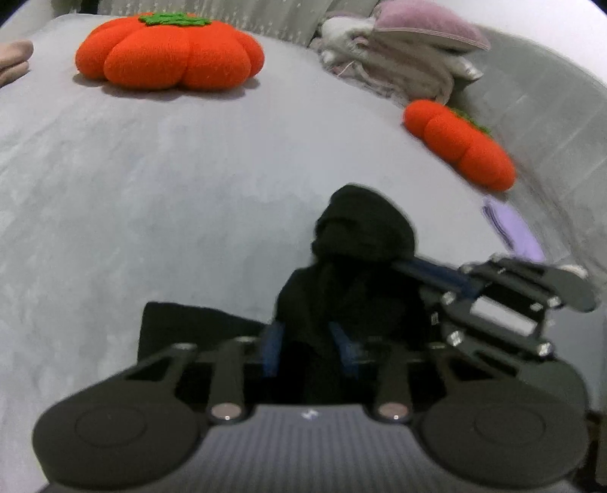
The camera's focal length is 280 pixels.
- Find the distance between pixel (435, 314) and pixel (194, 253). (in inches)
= 7
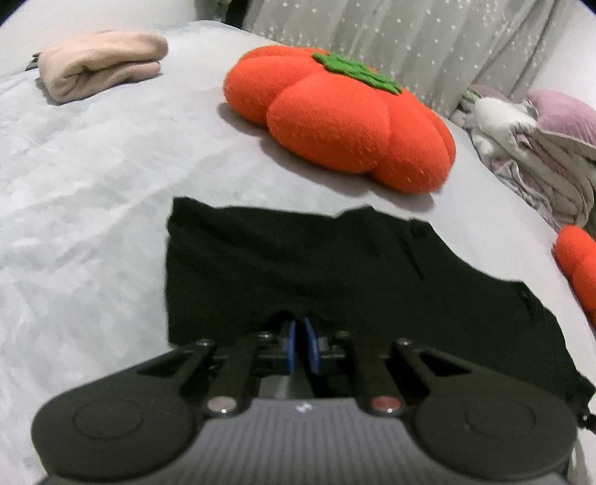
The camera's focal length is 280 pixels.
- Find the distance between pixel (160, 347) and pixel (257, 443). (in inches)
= 5
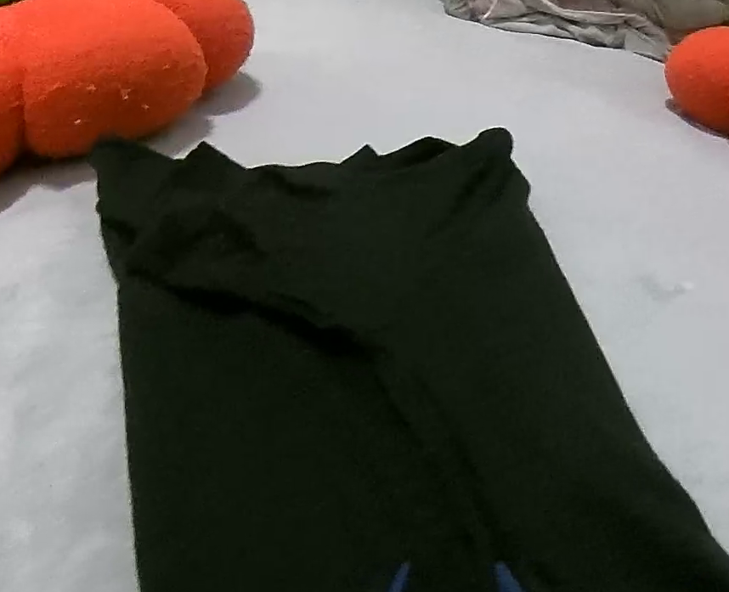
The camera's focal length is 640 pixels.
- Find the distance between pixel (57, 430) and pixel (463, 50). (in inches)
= 25
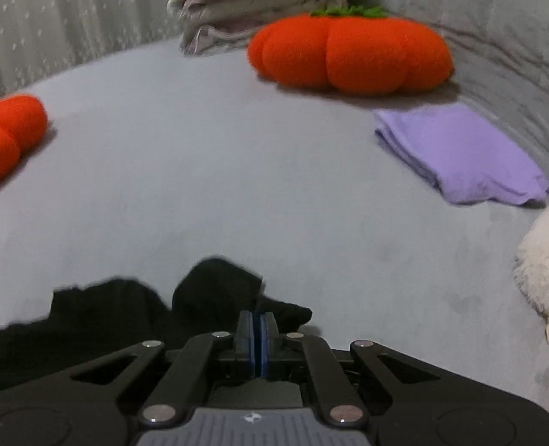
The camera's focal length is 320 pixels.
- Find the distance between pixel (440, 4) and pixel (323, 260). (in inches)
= 27
